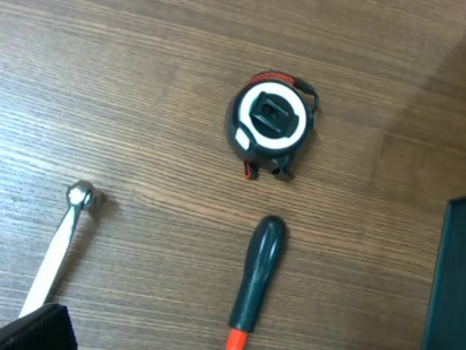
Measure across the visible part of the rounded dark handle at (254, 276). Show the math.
Actual size ≈ 7.5 cm
Edges: (235, 328), (277, 217)
Size in the image = √((277 − 235)² + (328 − 217)²) = 119 px
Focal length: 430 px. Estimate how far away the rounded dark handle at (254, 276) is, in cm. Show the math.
Depth = focal length × actual size ÷ size in the image = 430 × 7.5 ÷ 119 = 27.1 cm
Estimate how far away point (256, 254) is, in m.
0.278
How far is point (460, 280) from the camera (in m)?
0.304
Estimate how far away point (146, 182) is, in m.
0.286
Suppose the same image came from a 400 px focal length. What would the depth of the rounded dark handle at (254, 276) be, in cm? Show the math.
Depth = focal length × actual size ÷ size in the image = 400 × 7.5 ÷ 119 = 25.2 cm
